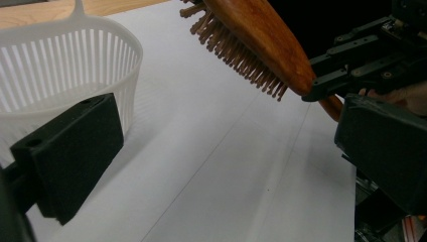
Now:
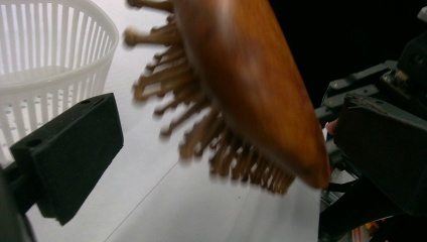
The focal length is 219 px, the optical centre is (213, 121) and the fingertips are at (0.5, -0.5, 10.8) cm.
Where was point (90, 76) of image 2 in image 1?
[121, 89]
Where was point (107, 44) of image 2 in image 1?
[133, 59]
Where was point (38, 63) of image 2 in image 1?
[78, 81]
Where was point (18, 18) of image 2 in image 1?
[60, 45]
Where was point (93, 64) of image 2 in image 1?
[123, 78]
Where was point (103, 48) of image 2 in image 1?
[130, 63]
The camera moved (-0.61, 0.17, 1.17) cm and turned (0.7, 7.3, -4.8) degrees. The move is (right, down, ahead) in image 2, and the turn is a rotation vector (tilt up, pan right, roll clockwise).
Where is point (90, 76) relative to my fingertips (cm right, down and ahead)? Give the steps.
Same point in image 1: (121, 89)
Lens distortion: small
Without the rotation = (121, 89) rotated by (-0.7, -7.3, 4.8) degrees = (90, 80)
Shift in y = 80 - 76 = 4 px, too small to triangulate
Depth ≈ 15.7 cm
Right of the camera = (x - centre x) * depth / focal length = (90 - 213) * 15.7 / 219 = -8.8 cm
Down from the camera = (y - centre y) * depth / focal length = (76 - 121) * 15.7 / 219 = -3.2 cm
From the fingertips = (right, down, depth) - fingertips = (-8.8, -3.2, 15.7) - (0.5, -0.5, 10.8) = (-9.3, -2.7, 4.9) cm
If I closed now, would that point be between the fingertips? no
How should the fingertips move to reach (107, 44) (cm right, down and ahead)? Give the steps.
Same point in image 1: (133, 59)
Lens distortion: small
Without the rotation = (133, 59) rotated by (-0.7, -7.3, 4.8) degrees = (106, 50)
Shift in y = 50 - 44 = 6 px, too small to triangulate
Depth ≈ 19.7 cm
Right of the camera = (x - centre x) * depth / focal length = (107 - 213) * 19.7 / 219 = -9.5 cm
Down from the camera = (y - centre y) * depth / focal length = (44 - 121) * 19.7 / 219 = -6.9 cm
From the fingertips = (right, down, depth) - fingertips = (-9.5, -6.9, 19.7) - (0.5, -0.5, 10.8) = (-10.0, -6.4, 8.9) cm
If I closed now, would that point be between the fingertips? no
